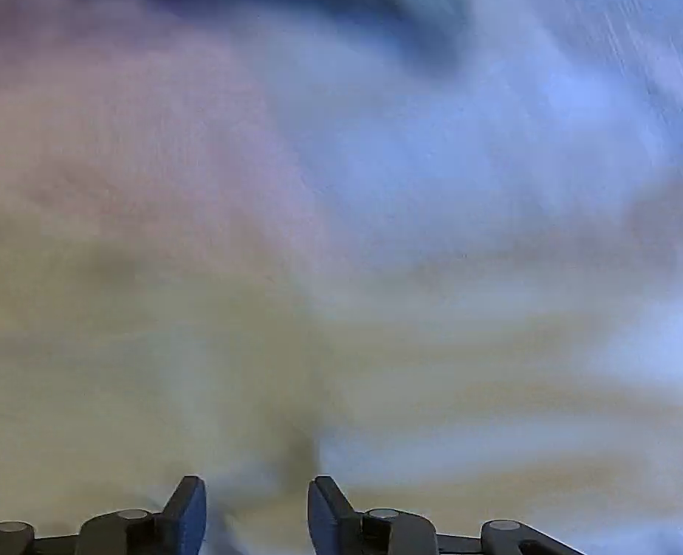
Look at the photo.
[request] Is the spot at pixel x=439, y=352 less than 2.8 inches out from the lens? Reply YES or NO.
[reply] NO.
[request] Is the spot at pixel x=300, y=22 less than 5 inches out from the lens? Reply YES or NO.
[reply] NO.
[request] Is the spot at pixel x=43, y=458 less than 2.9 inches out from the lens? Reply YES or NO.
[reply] NO.
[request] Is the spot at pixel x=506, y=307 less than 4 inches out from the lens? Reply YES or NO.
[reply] NO.
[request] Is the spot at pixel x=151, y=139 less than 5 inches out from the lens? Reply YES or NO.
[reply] NO.
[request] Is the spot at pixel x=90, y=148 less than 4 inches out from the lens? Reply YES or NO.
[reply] NO.
